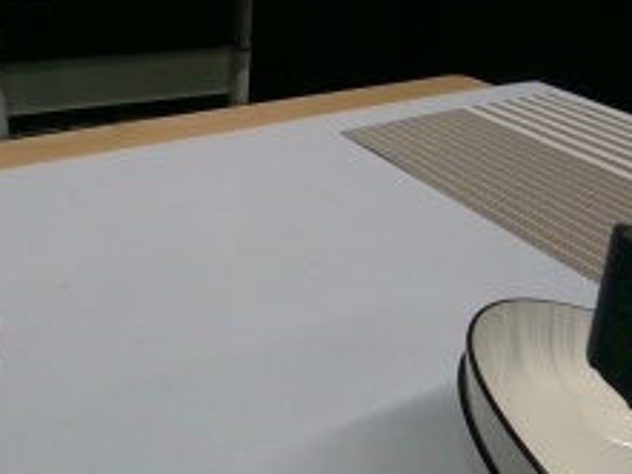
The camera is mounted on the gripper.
Prompt: How much farther off is point [130, 118] than point [378, 252]?
Response: 1410 millimeters

Prompt: Where along the depth axis is point [201, 92], counting from the camera?
Response: 1883 millimeters

Prompt: I'm checking: point [573, 446] further than 200 millimeters from the camera? (yes/no)
Response: yes

Prompt: Less than 100 millimeters between the lens and point [227, 332]? (yes/no)
Response: no

Prompt: Are the camera and point [521, 135] separated by more than 1000 millimeters? (yes/no)
Response: no

Prompt: camera to point [573, 64] distance pls
Response: 1108 millimeters

Prompt: What's the as-the-crow-flies distance from point [378, 252] to point [201, 92]?
Response: 1618 millimeters

